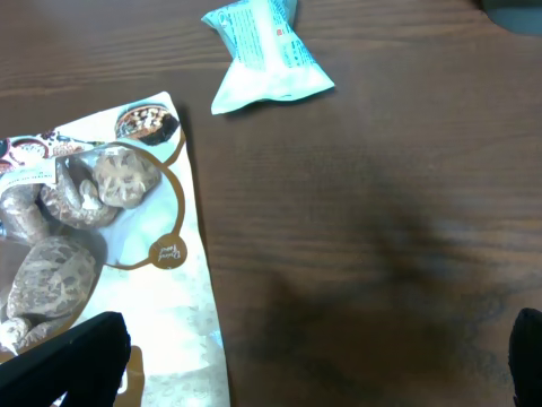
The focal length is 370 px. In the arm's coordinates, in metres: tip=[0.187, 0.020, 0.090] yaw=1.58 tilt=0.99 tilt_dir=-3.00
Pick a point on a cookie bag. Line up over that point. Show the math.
Cookie bag: pixel (84, 249)
Spot straight below the gripper: (337, 372)
Gap right in the picture ~ -0.147 m
Gap up in the picture ~ 0.065 m
Picture right, in the arm's axes = (cos(yaw), sin(yaw)) = (cos(1.58), sin(1.58)) = (-0.009, 1.000)
Picture up, in the arm's axes = (-sin(yaw), cos(yaw)) = (-1.000, -0.009)
Move = gap right * picture right + gap up * picture up = -0.147 * (-0.009, 1.000) + 0.065 * (-1.000, -0.009) = (-0.064, -0.148) m
Target = tip + move = (0.187, 0.020) + (-0.064, -0.148) = (0.123, -0.128) m
Length of the move = sqrt((-0.064)**2 + (-0.148)**2) = 0.161 m
Lined up to begin with (within 0.02 m)? 0.161 >= 0.02, so no
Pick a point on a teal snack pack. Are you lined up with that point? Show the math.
Teal snack pack: pixel (265, 51)
Spot straight below the gripper: (337, 372)
Gap right in the picture ~ -0.038 m
Gap up in the picture ~ 0.202 m
Picture right, in the arm's axes = (cos(yaw), sin(yaw)) = (cos(1.58), sin(1.58)) = (-0.009, 1.000)
Picture up, in the arm's axes = (-sin(yaw), cos(yaw)) = (-1.000, -0.009)
Move = gap right * picture right + gap up * picture up = -0.038 * (-0.009, 1.000) + 0.202 * (-1.000, -0.009) = (-0.202, -0.040) m
Target = tip + move = (0.187, 0.020) + (-0.202, -0.040) = (-0.015, -0.020) m
Length of the move = sqrt((-0.202)**2 + (-0.040)**2) = 0.206 m
Lined up (within 0.02 m)? 0.206 >= 0.02, so no
